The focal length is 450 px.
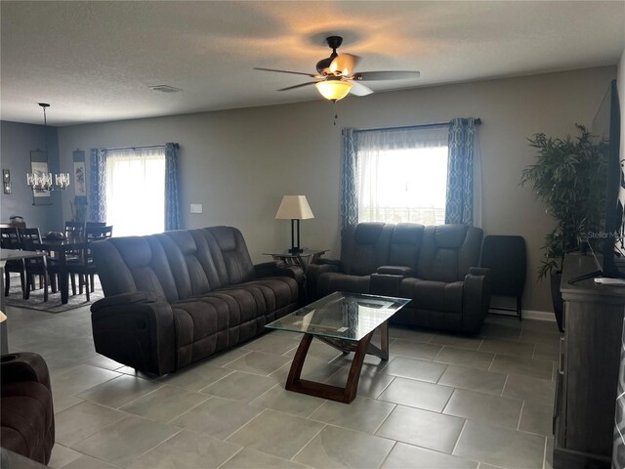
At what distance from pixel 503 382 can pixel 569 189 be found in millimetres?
2021

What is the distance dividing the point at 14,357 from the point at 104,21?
2.34 metres

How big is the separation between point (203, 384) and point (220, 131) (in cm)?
432

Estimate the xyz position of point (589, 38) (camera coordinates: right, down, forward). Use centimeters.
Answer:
(223, -158, 361)

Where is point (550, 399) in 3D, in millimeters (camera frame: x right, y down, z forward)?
(1559, 1079, 2938)

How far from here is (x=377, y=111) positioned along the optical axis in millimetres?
5508

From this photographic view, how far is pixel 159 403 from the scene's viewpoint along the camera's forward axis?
2.93 metres

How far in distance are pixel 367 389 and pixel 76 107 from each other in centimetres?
570

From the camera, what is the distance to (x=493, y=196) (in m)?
4.97

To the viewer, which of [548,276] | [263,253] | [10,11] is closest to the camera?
[10,11]

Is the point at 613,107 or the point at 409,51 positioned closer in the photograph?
the point at 613,107

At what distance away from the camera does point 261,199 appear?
640 cm

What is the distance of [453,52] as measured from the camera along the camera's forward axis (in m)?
3.94

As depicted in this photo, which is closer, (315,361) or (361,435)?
(361,435)

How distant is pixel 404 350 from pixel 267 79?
10.2 ft

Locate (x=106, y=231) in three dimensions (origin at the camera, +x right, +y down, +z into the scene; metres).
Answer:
(-2.81, -0.05, 6.12)

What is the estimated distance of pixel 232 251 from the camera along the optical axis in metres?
4.90

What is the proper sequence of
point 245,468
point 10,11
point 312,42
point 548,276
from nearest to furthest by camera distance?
point 245,468, point 10,11, point 312,42, point 548,276

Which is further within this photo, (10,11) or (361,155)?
(361,155)

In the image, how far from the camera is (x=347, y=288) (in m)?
4.77

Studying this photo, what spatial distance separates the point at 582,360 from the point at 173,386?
2.55 meters

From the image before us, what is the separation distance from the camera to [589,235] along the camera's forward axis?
309 cm

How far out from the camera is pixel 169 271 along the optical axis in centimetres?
402
